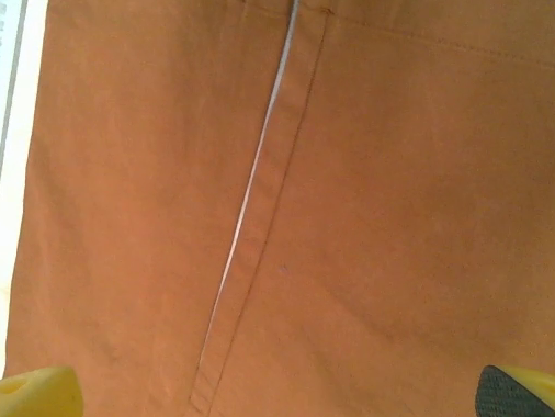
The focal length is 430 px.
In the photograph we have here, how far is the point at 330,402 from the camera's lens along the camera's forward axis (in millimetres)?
206

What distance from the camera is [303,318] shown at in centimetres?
20.9

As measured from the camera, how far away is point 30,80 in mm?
311

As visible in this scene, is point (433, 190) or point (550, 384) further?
point (433, 190)

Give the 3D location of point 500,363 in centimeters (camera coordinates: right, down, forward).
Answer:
(8.6, 6.0, 16.2)

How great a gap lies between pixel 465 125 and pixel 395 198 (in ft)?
0.12

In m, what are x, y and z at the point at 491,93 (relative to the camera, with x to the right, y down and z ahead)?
(0.076, -0.040, 0.153)

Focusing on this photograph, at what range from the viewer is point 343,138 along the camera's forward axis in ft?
0.61

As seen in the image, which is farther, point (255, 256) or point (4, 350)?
point (4, 350)

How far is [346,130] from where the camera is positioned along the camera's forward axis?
184 mm

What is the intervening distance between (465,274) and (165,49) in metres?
0.19

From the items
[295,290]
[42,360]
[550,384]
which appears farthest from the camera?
[42,360]

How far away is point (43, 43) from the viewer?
0.29 meters

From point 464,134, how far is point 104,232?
0.747 feet

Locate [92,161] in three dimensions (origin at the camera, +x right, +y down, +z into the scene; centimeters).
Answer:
(-12.1, -3.0, 28.3)

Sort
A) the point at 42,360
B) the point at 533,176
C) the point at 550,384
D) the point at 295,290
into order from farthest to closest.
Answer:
the point at 42,360, the point at 295,290, the point at 533,176, the point at 550,384

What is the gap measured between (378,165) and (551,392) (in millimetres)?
115

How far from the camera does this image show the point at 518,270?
0.15 m

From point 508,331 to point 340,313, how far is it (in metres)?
0.07

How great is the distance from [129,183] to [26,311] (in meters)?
0.18

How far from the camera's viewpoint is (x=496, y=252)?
15.8 cm

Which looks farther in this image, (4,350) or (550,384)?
(4,350)

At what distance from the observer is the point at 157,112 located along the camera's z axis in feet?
0.80
